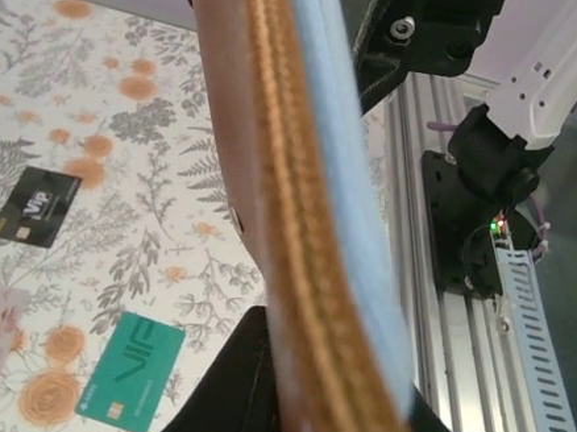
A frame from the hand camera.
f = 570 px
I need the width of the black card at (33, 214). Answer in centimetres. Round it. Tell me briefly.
5cm, roughly.
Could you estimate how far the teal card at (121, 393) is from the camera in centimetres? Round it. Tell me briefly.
It's about 42cm away.
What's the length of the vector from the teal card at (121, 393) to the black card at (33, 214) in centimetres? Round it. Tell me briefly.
My estimate is 18cm.
